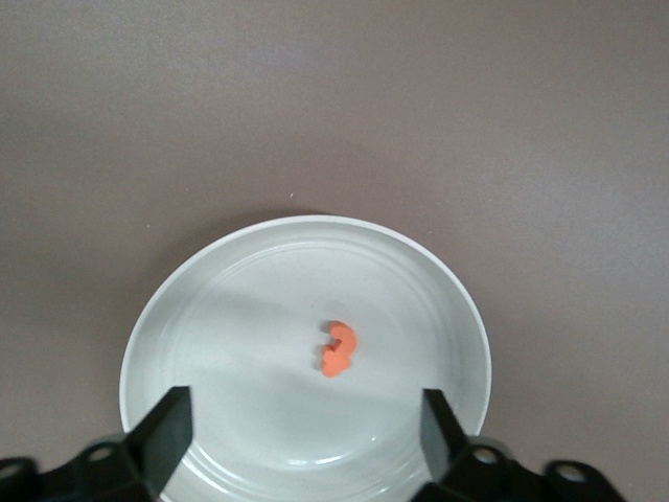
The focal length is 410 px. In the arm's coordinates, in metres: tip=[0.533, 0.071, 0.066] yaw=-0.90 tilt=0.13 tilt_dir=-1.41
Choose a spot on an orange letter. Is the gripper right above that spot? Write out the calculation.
Orange letter: at (339, 349)
Spot straight below the gripper: (303, 337)
Offset right in the image ≈ 0.020 m
Offset up in the image ≈ -0.007 m
Image right, in the arm's axes = (cos(yaw), sin(yaw)) = (cos(-0.90), sin(-0.90)) = (0.622, -0.783)
Image up, in the arm's axes = (-sin(yaw), cos(yaw)) = (0.783, 0.622)
Move = offset right × image right + offset up × image up = 0.020 × (0.622, -0.783) + (-0.007) × (0.783, 0.622) = (0.007, -0.020) m
Target = tip + move = (0.533, 0.071) + (0.007, -0.020) = (0.540, 0.051) m
Distance to move = √(0.007² + (-0.020)²) = 0.021 m
Lined up (within 0.02 m)? 0.021 ≥ 0.02, so no
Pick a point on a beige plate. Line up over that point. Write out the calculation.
Beige plate: at (209, 303)
Spot straight below the gripper: (303, 337)
Offset right in the image ≈ -0.049 m
Offset up in the image ≈ 0.024 m
Image right, in the arm's axes = (cos(yaw), sin(yaw)) = (cos(-0.90), sin(-0.90)) = (0.622, -0.783)
Image up, in the arm's axes = (-sin(yaw), cos(yaw)) = (0.783, 0.622)
Move = offset right × image right + offset up × image up = -0.049 × (0.622, -0.783) + 0.024 × (0.783, 0.622) = (-0.012, 0.053) m
Target = tip + move = (0.533, 0.071) + (-0.012, 0.053) = (0.521, 0.124) m
Distance to move = √((-0.012)² + 0.053²) = 0.054 m
Already lined up (within 0.02 m)? 0.054 ≥ 0.02, so no
